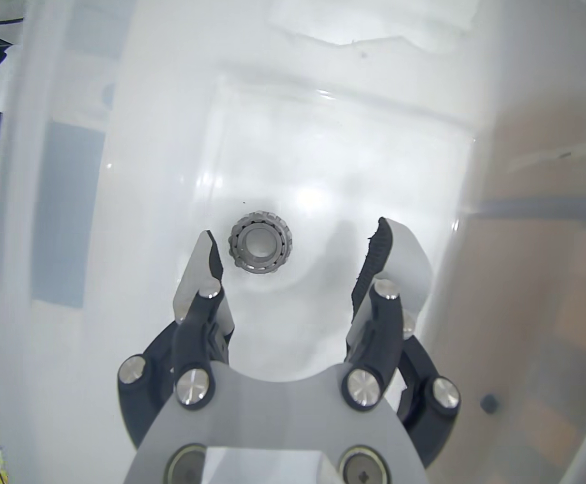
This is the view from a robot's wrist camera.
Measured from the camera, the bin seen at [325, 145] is 136 millimetres away.
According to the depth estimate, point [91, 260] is 137 millimetres from the camera.
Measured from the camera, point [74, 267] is 137 millimetres away.
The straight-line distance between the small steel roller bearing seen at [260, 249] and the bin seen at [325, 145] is 74 millimetres.
